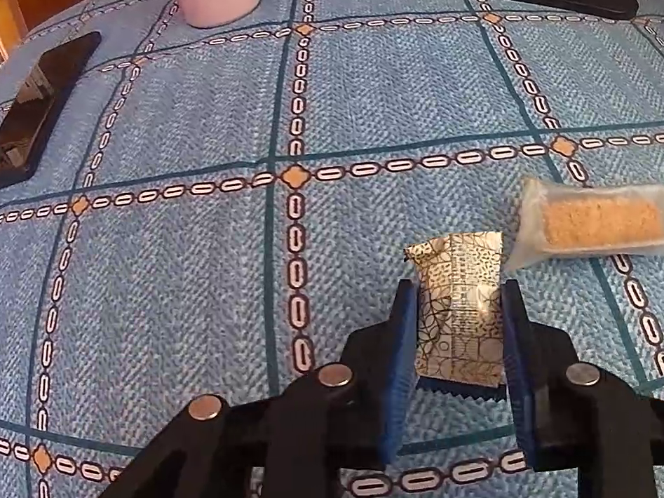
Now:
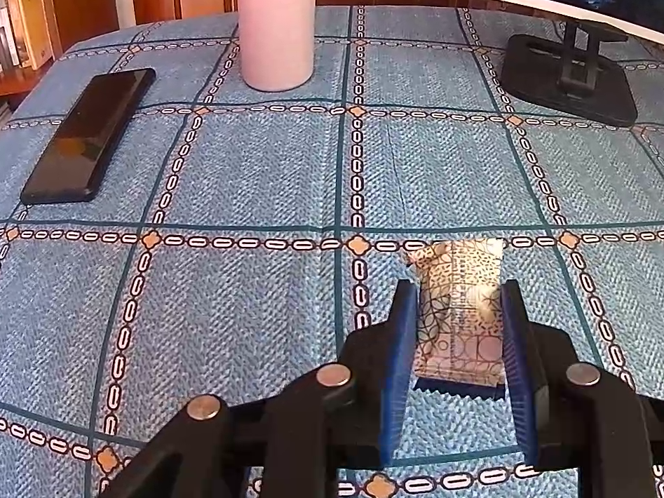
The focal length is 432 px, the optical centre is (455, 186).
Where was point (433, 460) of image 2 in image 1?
hidden
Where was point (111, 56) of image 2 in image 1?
[62, 30]
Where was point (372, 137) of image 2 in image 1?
[320, 53]
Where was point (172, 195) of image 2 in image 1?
[104, 153]
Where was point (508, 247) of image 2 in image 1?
[485, 161]
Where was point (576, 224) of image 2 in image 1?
[573, 126]
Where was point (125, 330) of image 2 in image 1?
[53, 310]
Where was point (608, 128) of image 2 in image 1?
[605, 20]
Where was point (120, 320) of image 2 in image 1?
[48, 300]
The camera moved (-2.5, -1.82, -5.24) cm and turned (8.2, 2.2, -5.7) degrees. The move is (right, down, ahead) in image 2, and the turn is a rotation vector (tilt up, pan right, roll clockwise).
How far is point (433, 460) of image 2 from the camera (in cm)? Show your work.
Same point in image 1: hidden, so can't triangulate
Estimated depth ≈ 15.4 cm
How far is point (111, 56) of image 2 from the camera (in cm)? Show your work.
Same point in image 1: (62, 30)
Lens distortion: too large to triangulate
Estimated depth ≈ 33.5 cm
